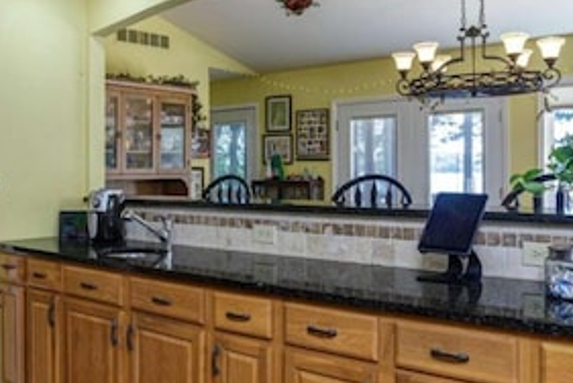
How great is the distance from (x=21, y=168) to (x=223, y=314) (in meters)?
1.72

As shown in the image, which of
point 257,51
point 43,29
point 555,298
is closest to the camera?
point 555,298

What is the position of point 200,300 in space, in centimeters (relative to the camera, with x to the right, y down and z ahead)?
(-32, 40, 248)

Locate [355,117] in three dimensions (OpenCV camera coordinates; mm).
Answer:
(652, -758, 7120)

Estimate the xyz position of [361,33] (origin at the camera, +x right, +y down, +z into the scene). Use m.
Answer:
(0.63, -1.43, 6.33)

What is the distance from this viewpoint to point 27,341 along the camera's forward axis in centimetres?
318

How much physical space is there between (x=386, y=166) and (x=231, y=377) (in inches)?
190

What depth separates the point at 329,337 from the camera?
85.4 inches

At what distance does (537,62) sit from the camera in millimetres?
6390

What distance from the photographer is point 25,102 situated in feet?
11.5

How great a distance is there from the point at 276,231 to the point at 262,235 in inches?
3.2

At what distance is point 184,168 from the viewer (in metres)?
5.71

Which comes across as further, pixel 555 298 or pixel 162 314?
pixel 162 314

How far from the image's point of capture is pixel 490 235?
8.31ft

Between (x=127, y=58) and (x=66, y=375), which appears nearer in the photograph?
(x=66, y=375)

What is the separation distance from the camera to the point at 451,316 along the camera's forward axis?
1.95 m

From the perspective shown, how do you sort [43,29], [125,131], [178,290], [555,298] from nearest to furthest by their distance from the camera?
[555,298] → [178,290] → [43,29] → [125,131]

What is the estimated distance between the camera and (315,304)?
2201 mm

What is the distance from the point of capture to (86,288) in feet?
9.40

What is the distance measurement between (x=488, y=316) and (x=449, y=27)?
4.77 metres

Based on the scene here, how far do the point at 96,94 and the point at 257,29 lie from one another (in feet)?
8.92

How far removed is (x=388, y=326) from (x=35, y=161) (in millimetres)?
2314

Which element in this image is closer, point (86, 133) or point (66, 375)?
point (66, 375)
